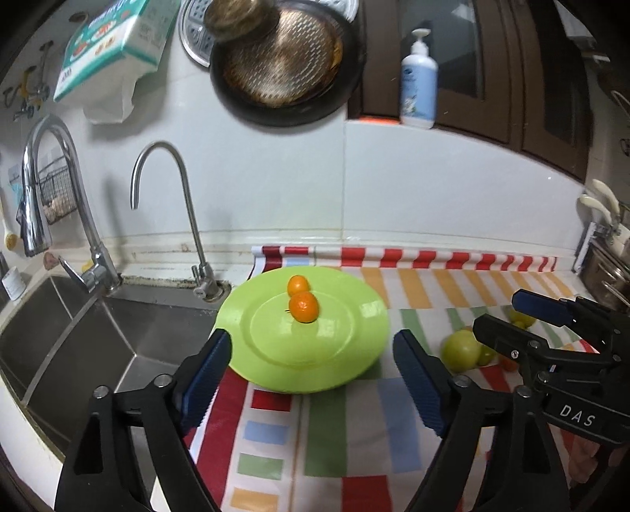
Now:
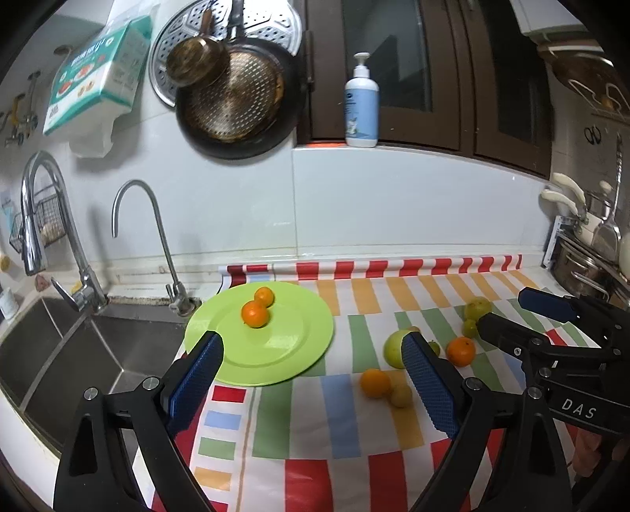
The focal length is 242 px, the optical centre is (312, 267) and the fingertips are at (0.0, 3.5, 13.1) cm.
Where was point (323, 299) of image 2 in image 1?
[373, 290]
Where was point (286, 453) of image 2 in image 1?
[343, 472]
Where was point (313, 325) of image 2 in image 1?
[364, 319]
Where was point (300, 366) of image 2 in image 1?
[354, 367]
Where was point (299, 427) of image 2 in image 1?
[356, 439]
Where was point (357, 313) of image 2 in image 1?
[409, 307]
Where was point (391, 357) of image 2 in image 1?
[455, 360]
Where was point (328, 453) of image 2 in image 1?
[387, 468]
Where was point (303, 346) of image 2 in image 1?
[355, 344]
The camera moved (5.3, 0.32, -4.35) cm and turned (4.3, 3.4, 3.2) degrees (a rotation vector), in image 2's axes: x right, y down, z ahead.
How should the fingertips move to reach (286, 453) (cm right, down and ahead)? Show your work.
Match in image 1: (343, 472)
Lens distortion: too large to triangulate
Estimated depth ≈ 18.6 cm
Right of the camera ≈ -2.5 cm
Down from the camera ≈ 18.3 cm
From the fingertips = (right, down, depth) - fingertips = (-2.5, 18.3, 18.6) - (0.0, 3.5, 13.1) = (-2.5, 14.8, 5.5) cm
If I closed now, would that point be between the fingertips? no
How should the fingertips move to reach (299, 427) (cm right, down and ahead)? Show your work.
Match in image 1: (356, 439)
Lens distortion: too large to triangulate
Estimated depth ≈ 21.4 cm
Right of the camera ≈ -1.4 cm
Down from the camera ≈ 16.7 cm
From the fingertips = (right, down, depth) - fingertips = (-1.4, 16.7, 21.4) - (0.0, 3.5, 13.1) = (-1.4, 13.2, 8.3) cm
If I closed now, would that point be between the fingertips? no
